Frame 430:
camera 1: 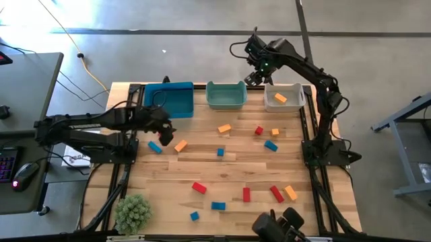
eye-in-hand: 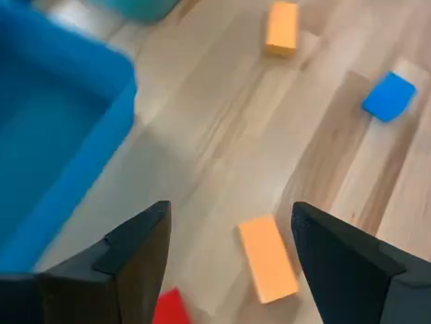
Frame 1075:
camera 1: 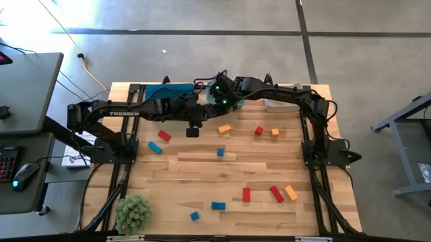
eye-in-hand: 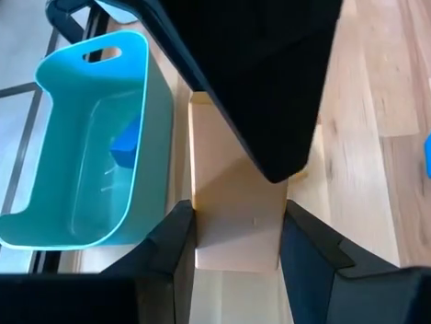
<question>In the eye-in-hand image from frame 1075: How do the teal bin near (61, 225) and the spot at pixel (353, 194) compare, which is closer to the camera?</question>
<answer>the spot at pixel (353, 194)</answer>
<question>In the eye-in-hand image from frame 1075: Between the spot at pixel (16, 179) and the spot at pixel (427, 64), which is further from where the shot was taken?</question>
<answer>the spot at pixel (16, 179)</answer>
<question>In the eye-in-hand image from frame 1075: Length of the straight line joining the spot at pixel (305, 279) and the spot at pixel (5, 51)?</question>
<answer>roughly 281.8 cm</answer>
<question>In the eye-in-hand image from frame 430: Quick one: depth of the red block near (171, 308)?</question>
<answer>roughly 21.8 cm</answer>
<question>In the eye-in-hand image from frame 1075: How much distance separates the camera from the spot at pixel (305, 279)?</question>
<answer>roughly 7.6 cm</answer>
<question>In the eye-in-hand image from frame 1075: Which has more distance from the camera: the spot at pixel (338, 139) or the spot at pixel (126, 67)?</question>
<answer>the spot at pixel (126, 67)</answer>
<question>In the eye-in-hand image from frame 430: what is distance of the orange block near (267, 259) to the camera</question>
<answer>roughly 23.4 cm</answer>
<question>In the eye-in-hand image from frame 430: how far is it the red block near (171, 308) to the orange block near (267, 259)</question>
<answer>roughly 8.2 cm</answer>
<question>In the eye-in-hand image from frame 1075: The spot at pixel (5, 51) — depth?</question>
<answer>roughly 221.1 cm</answer>
